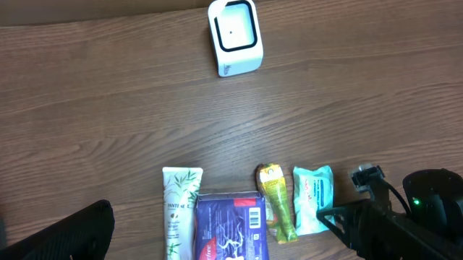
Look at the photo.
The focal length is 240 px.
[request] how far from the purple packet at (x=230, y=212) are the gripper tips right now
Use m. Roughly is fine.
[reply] Roughly 0.31 m
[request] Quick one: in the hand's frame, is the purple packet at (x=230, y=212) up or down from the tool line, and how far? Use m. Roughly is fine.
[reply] Down 0.22 m
